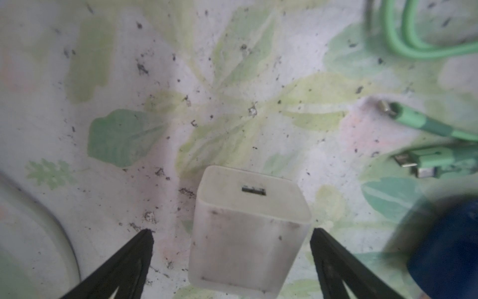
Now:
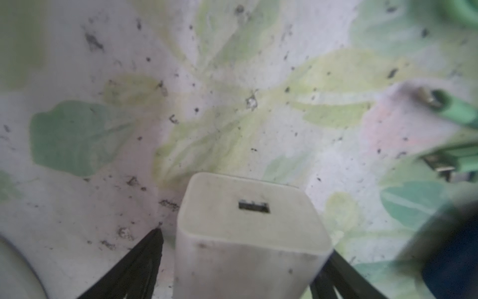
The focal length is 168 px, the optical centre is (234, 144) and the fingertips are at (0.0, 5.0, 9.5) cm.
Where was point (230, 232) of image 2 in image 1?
[234, 205]
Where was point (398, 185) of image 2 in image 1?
[376, 180]
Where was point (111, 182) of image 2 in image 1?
[143, 172]
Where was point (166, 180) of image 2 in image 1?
[185, 171]
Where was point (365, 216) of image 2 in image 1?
[350, 208]
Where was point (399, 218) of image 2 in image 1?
[381, 211]
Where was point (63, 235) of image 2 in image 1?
[100, 217]
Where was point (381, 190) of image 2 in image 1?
[361, 185]
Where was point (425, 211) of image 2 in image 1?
[404, 205]
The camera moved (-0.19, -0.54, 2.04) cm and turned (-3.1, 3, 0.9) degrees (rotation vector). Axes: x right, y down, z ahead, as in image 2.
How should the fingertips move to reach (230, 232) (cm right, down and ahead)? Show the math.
Same point in image 1: (234, 205)
Lens distortion: small
Without the rotation = (234, 205) rotated by (3.1, -3, -0.9) degrees = (226, 195)
Parallax in y = 195 - 232 = -37 px
Pixels from centre = 195 - 144 = 51 px
Depth = (focal length * move down - pixels from centre * move ahead) / parallax = (168 * (-0.54) - 51 * 2.04) / (-37) = (-90.72 - 104.04) / (-37) = -194.76 / (-37) = 5.3 cm
Right of the camera: about -0.1 cm
Down from the camera: about 2.6 cm
From the fingertips = (right, down, depth) - fingertips = (-0.1, 2.6, 5.3) - (0.0, 5.0, 9.5) = (-0.1, -2.4, -4.2) cm
Between the fingers? no
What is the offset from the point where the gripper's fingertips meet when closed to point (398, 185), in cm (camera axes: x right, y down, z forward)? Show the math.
Same point in image 1: (376, 180)
Lens distortion: small
Without the rotation = (376, 180) rotated by (3.1, -3, -0.9) degrees = (361, 167)
Parallax in x = 361 - 398 = -37 px
Pixels from centre = 361 - 234 = 127 px
Depth = (focal length * move right - pixels from centre * move ahead) / parallax = (168 * (-0.19) - 127 * 2.04) / (-37) = (-31.92 - 259.08) / (-37) = -291 / (-37) = 7.9 cm
Right of the camera = (x - centre x) * depth / focal length = (398 - 234) * 7.9 / 168 = 7.7 cm
Down from the camera = (y - centre y) * depth / focal length = (185 - 144) * 7.9 / 168 = 1.9 cm
From the fingertips = (right, down, depth) - fingertips = (7.7, 1.9, 7.9) - (0.0, 5.0, 9.5) = (7.7, -3.1, -1.6) cm
Between the fingers? no
